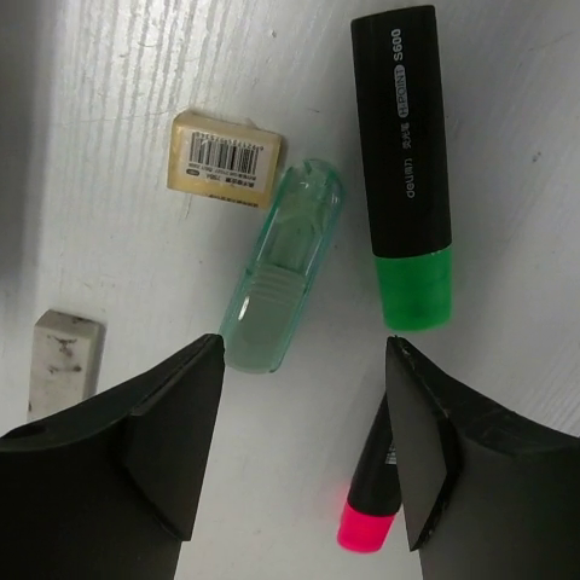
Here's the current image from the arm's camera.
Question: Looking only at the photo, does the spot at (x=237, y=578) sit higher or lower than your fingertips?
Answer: lower

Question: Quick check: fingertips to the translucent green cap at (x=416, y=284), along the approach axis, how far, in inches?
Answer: 1.0 inches

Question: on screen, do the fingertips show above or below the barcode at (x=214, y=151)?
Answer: below

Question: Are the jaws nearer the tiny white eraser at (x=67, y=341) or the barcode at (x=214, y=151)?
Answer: the barcode

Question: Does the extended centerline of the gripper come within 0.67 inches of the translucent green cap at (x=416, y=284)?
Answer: no

